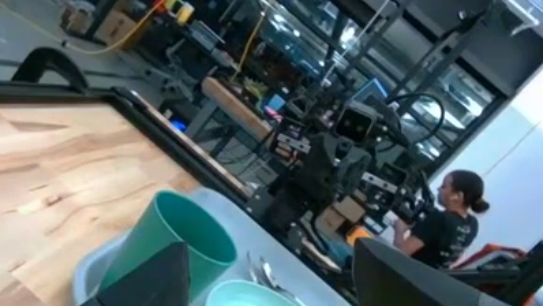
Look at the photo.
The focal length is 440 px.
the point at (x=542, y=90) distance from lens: 4684 mm
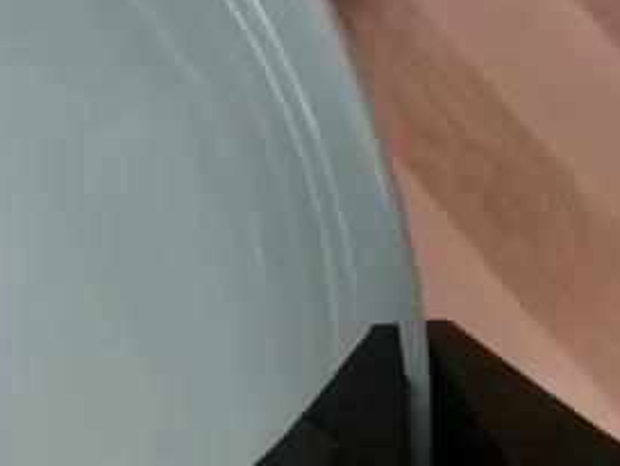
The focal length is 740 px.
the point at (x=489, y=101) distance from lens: 284 mm
